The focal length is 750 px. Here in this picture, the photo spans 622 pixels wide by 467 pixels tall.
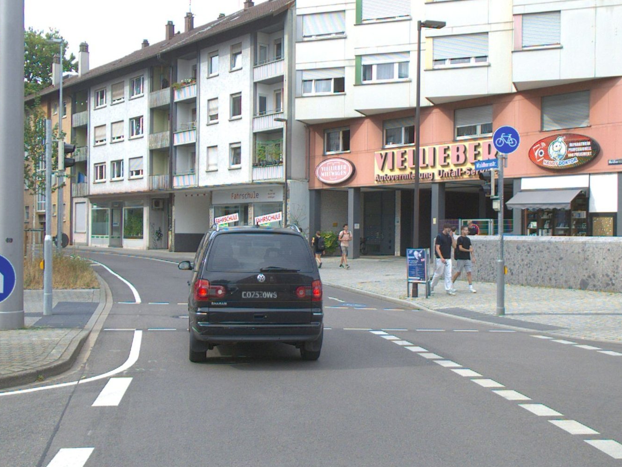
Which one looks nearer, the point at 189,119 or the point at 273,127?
the point at 273,127

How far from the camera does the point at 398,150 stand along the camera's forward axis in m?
36.3

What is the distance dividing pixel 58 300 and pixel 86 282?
277 centimetres

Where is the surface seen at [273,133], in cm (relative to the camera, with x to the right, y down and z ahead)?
(-214, -543, 4304)

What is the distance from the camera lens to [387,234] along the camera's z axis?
42.3 m

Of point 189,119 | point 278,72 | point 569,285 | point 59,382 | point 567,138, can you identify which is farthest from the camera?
point 189,119

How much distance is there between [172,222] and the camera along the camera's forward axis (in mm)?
50070

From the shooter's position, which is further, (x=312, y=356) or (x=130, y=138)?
(x=130, y=138)

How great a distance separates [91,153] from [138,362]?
53.3 m

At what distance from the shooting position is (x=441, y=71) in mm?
32239

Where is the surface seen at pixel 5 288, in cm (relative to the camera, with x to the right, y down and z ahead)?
(-358, 61, 875)

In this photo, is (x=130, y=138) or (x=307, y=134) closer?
(x=307, y=134)

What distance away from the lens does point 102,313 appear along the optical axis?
51.5ft

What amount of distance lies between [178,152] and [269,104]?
372 inches

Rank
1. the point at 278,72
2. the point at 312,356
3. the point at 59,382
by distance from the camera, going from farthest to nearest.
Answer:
the point at 278,72 > the point at 312,356 > the point at 59,382

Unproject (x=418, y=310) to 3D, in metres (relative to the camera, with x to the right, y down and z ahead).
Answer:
(2.58, 1.76, 18.04)

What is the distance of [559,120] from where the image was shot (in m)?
29.9

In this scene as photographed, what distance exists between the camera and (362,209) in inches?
1719

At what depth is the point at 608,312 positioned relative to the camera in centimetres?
1657

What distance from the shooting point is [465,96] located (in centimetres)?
3199

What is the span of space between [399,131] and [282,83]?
891 cm

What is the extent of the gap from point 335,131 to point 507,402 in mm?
33121

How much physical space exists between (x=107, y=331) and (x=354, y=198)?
26835 millimetres
